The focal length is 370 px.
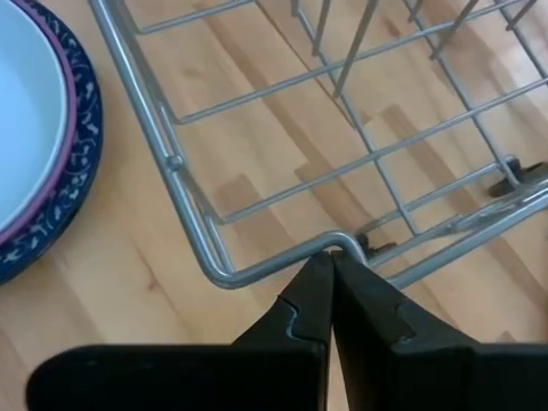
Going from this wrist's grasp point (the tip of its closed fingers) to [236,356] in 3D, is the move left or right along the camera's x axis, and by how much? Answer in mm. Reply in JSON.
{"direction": "left", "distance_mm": 24}

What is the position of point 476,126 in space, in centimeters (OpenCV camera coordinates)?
(16.4, -6.4, 28.8)

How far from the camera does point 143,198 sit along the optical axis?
26.7 centimetres

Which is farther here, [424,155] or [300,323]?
[424,155]

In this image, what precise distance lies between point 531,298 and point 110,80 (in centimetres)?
35.1

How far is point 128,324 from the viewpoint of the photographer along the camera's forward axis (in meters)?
0.249

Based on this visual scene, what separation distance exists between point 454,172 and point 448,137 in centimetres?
3.0

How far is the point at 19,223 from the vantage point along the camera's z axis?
212 mm

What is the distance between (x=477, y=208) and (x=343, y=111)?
128mm

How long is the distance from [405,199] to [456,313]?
0.090 m

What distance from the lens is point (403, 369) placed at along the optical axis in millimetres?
50

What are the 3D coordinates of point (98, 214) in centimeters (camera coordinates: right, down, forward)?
(-11.8, 0.6, 26.4)

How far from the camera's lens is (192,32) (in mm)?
297

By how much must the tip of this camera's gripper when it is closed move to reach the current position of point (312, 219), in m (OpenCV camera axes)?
(0.008, -0.008, 0.160)

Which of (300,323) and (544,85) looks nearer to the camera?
(300,323)

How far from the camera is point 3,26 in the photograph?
0.799 ft

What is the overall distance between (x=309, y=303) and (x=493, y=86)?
0.311 metres

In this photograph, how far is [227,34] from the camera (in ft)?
0.977

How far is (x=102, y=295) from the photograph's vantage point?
0.828 ft

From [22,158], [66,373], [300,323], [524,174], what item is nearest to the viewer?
[66,373]

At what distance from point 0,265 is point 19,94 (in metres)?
0.110

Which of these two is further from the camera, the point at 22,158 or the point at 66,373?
the point at 22,158

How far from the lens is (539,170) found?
272mm

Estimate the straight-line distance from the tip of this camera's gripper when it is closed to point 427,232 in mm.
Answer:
167

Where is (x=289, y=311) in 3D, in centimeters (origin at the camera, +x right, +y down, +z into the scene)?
(0.3, 2.0, 7.0)

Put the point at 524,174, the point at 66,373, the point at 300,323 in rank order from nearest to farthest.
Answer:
the point at 66,373, the point at 300,323, the point at 524,174

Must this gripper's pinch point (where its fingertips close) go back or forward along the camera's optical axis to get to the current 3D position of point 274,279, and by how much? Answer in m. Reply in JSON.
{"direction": "forward", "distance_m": 0.150}
